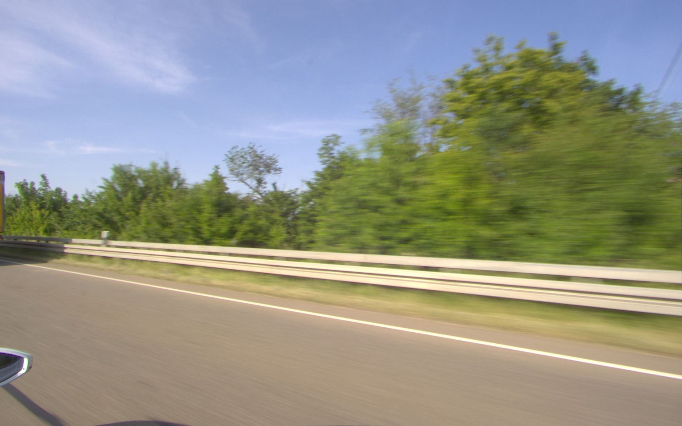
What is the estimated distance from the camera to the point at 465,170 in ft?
32.8

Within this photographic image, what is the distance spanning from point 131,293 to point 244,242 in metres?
8.88

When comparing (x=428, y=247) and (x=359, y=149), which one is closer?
(x=428, y=247)

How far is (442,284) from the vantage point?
5.98 meters

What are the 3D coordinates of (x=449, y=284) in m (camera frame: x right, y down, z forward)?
(1.82, 1.05, 5.88)

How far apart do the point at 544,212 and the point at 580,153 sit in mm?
1593

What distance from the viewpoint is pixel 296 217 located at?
31.2m

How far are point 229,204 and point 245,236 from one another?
2029mm

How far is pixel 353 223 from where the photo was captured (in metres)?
10.6

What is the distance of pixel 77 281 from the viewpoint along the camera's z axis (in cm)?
919

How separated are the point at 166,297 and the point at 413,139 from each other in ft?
26.3

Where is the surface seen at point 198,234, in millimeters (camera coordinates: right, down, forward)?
(-6226, 619, 15143)

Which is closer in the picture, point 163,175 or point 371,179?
point 371,179

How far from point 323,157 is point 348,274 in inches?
825

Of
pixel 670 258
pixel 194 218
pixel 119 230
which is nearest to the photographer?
pixel 670 258

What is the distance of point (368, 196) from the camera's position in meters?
10.8

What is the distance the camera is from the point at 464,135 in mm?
9408

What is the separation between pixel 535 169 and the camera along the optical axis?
8.87m

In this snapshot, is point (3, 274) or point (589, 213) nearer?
point (589, 213)

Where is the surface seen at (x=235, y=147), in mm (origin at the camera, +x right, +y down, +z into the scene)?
(-9598, -6271, 31496)

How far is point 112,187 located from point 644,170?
73.4ft

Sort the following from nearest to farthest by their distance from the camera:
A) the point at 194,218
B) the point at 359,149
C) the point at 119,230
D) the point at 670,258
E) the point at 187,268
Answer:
1. the point at 670,258
2. the point at 187,268
3. the point at 359,149
4. the point at 194,218
5. the point at 119,230

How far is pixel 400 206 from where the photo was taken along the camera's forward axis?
1096 cm
